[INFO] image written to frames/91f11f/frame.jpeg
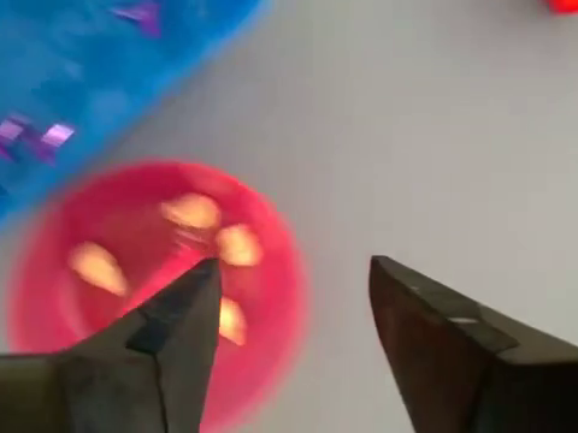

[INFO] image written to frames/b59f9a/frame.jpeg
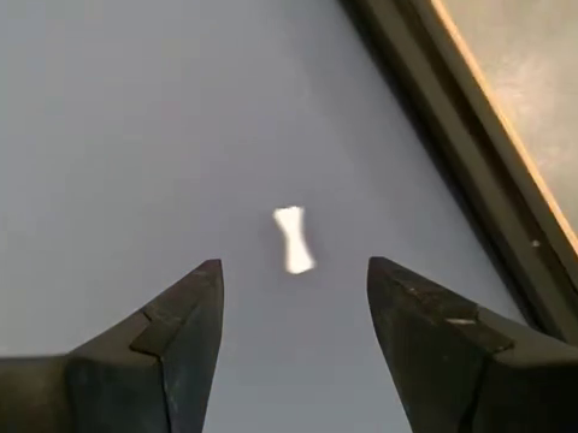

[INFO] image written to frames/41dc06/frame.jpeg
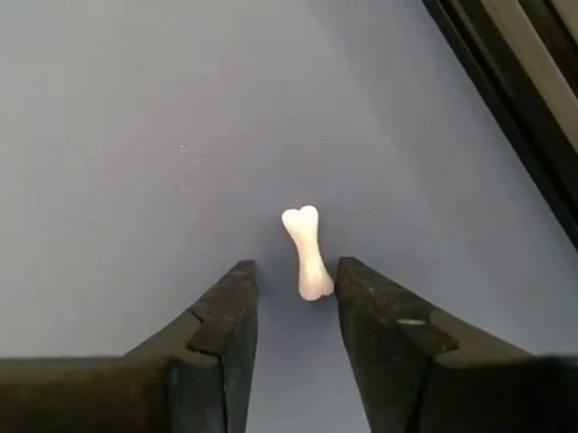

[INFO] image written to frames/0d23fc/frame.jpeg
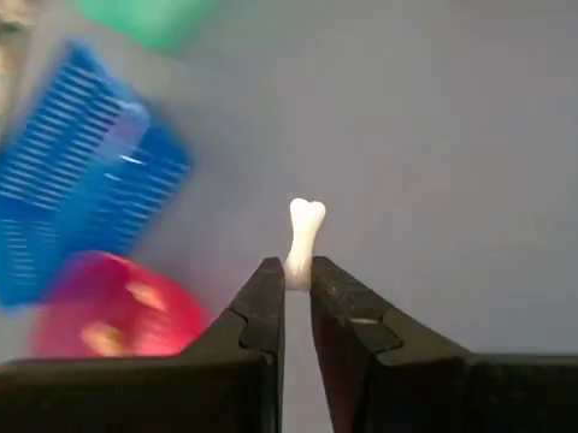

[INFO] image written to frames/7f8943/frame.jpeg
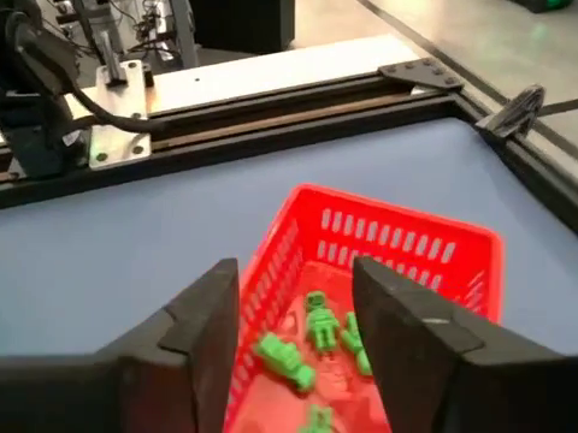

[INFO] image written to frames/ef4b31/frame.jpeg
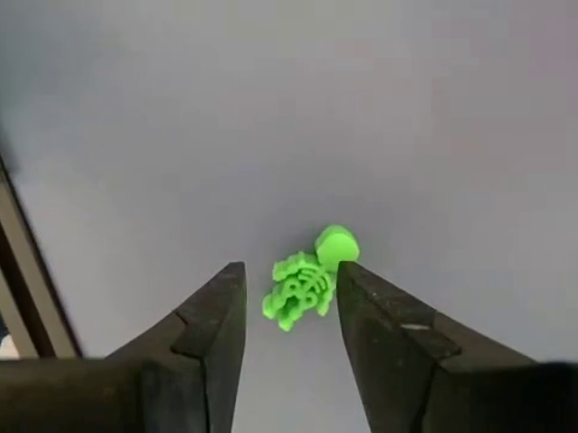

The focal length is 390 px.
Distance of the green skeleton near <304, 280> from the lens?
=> 11.9 centimetres
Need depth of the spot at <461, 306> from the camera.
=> 13.0 centimetres
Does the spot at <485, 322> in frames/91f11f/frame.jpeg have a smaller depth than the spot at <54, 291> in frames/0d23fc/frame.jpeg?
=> yes
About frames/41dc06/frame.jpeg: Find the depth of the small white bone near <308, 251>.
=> 10.5 centimetres
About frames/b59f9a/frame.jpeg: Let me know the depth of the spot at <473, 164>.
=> 15.5 centimetres
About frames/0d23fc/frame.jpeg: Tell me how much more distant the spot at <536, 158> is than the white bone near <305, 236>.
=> 5.4 centimetres
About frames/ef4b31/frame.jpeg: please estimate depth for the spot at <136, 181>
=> 11.5 centimetres
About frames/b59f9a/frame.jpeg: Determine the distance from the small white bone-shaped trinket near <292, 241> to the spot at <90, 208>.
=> 7.8 centimetres
